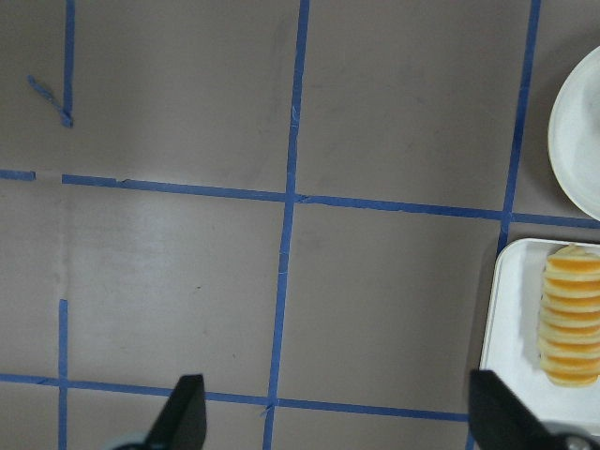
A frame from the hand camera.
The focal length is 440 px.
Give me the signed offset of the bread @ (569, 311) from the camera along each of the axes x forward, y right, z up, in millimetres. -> (449, 278, -88)
